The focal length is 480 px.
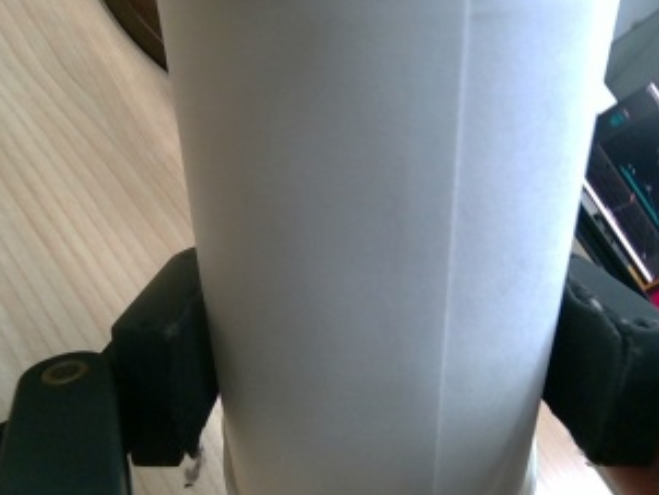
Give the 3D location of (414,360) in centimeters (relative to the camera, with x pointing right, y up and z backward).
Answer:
(1.1, -1.4, -6.1)

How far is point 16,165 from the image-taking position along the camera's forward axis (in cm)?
15.0

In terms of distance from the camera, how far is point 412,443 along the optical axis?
66mm

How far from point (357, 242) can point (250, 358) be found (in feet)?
0.086

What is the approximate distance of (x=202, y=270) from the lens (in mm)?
72

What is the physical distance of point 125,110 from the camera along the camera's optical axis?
0.686 feet

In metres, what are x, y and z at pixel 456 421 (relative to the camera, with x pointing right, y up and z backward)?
(0.018, -0.024, -0.066)

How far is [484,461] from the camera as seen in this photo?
71mm

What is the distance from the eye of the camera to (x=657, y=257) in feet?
5.425

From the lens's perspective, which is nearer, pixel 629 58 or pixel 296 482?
pixel 296 482

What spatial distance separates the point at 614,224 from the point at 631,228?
0.058 metres

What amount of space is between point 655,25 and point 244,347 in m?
4.327

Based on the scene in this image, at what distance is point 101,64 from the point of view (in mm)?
214

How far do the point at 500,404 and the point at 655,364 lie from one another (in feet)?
0.072

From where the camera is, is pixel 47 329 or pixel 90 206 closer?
pixel 47 329

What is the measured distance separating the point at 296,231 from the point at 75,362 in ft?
0.124

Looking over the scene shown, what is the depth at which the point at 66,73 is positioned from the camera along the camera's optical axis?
0.193 metres

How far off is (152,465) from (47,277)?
0.087 metres

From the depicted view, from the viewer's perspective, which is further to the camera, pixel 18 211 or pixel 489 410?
pixel 18 211

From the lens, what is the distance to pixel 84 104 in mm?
191

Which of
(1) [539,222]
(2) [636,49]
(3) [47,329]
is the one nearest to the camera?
(1) [539,222]

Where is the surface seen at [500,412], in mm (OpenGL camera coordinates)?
(25, -24, -69)

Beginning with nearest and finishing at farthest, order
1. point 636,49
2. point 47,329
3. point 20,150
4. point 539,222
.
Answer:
point 539,222 → point 47,329 → point 20,150 → point 636,49
